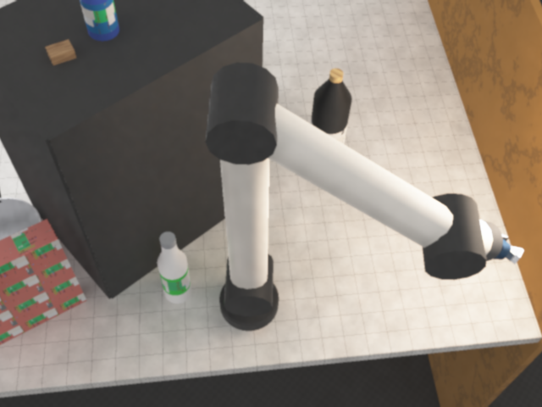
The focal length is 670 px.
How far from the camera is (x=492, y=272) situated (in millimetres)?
1547

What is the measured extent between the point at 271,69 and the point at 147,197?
719mm

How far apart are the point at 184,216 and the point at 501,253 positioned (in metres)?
0.673

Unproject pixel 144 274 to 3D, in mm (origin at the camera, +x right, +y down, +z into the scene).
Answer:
(-283, 158, 1515)

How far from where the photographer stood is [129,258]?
1.422 metres

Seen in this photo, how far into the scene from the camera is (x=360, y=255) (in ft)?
5.130

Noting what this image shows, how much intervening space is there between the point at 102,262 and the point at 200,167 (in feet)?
0.894

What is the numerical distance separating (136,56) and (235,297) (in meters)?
0.502

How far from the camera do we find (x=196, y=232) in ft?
5.109

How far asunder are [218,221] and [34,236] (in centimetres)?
45.5

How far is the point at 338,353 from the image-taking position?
1.430 metres

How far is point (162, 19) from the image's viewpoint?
1.181 m

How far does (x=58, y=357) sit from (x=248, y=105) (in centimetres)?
79.4

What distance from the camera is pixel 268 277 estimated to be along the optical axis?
1.379 meters

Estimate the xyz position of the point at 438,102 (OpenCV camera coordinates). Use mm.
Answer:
(464, -281, 1838)

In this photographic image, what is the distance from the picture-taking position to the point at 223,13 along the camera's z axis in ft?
3.918

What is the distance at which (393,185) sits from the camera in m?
1.004

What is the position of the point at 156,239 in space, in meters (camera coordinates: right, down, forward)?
(-0.245, 0.077, 1.448)
